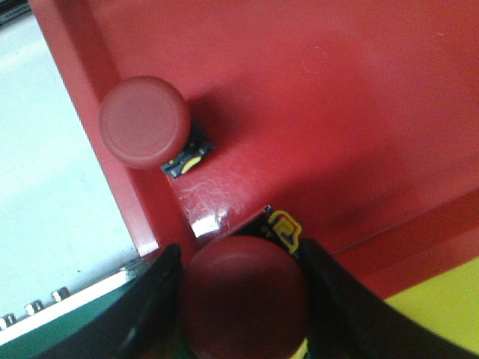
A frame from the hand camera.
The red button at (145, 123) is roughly 0.038 m across.
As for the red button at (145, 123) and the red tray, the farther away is the red tray.
